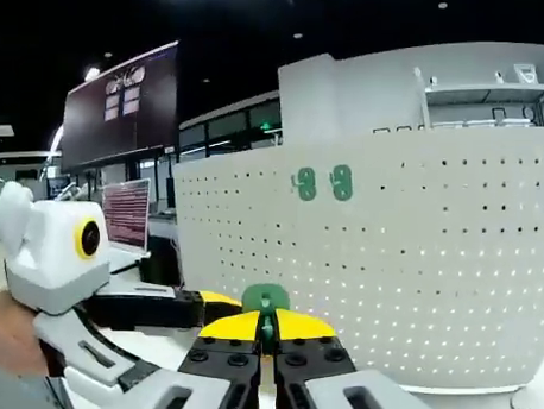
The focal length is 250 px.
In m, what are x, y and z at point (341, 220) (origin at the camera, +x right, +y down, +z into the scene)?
(0.089, 0.021, 0.315)

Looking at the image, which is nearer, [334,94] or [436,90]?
[436,90]

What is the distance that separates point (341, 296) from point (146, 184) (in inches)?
27.03

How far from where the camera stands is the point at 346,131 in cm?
275.7

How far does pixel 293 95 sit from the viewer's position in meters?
2.850

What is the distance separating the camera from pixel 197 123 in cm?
452.3

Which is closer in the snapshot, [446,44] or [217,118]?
[446,44]

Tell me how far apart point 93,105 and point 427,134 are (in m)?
0.973

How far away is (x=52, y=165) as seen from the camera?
140.48 inches

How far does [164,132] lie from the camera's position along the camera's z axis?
62.4 cm

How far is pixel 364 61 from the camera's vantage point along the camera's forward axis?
8.221 feet

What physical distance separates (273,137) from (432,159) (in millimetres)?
3219

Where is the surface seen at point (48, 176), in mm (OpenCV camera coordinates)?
(-4436, -499, 3491)

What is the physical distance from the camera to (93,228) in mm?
129

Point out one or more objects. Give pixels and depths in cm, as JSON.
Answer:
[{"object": "white perforated mounting plate", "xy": [427, 246], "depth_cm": 25.4}]

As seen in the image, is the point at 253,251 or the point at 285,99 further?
the point at 285,99

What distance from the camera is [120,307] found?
0.149 meters

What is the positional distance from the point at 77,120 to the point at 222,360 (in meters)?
1.033
